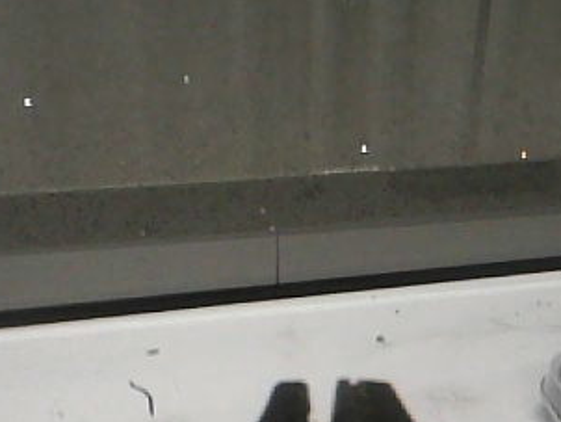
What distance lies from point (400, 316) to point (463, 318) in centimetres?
4.3

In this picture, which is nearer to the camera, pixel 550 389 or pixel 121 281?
pixel 550 389

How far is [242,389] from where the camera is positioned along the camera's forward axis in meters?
0.548

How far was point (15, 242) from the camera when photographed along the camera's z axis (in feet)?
1.919

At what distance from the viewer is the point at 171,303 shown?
632 millimetres

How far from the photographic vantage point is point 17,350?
586mm

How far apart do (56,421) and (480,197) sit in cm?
31.0

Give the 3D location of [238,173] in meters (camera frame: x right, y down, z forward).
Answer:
(-0.027, -0.024, 0.596)

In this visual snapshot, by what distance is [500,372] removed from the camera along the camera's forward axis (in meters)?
0.559

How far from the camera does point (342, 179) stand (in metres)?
0.600

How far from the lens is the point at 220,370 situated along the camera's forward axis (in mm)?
565

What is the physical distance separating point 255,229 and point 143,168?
8.3cm

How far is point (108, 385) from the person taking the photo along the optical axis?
552 mm

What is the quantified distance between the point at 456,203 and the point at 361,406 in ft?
1.711

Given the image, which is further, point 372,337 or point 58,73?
point 58,73

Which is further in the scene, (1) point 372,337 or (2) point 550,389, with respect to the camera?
(1) point 372,337

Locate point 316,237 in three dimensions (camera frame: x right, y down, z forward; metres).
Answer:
(0.025, 0.018, 0.619)

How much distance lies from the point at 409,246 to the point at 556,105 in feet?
0.579

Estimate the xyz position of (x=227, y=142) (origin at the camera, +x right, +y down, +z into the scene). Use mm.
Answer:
(-37, -48, 642)

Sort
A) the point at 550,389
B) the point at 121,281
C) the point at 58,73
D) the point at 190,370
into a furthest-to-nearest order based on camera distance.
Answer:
the point at 58,73 → the point at 121,281 → the point at 190,370 → the point at 550,389

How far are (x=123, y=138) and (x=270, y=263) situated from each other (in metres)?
0.135

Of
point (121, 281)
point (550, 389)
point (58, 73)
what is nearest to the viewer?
point (550, 389)

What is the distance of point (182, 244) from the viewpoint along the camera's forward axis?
1.989ft
